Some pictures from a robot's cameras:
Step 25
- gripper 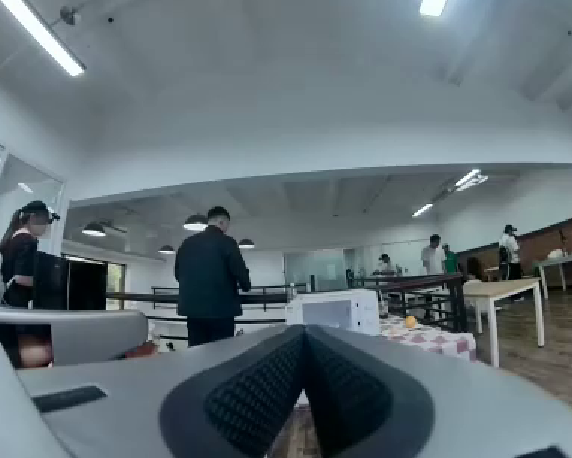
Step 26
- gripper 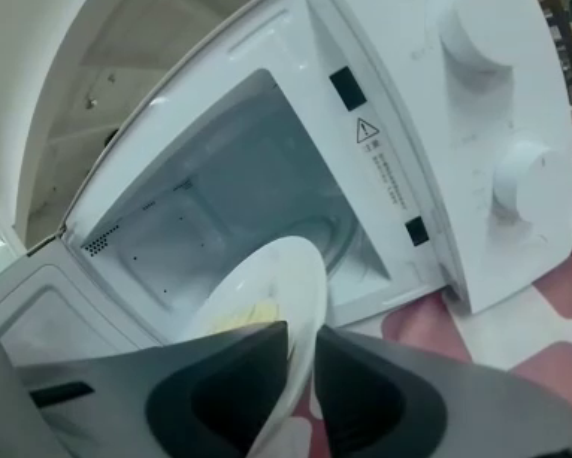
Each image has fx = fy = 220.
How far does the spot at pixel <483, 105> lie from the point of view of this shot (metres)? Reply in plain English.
I'd say 0.06m.
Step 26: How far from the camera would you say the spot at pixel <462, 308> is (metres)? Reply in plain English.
Maybe 0.14m.
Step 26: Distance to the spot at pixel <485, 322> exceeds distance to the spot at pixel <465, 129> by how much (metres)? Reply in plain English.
Depth difference is 0.05m.
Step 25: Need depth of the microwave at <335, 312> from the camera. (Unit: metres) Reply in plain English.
Depth: 1.16m.
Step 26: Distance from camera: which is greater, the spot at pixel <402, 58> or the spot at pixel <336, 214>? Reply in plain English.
Looks like the spot at pixel <336, 214>.
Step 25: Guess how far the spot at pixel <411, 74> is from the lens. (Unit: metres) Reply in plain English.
Looks like 2.09m.
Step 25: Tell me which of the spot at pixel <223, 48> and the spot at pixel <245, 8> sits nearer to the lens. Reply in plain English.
The spot at pixel <245, 8> is closer.
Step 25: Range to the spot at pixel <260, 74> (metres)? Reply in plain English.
The depth is 2.25m.
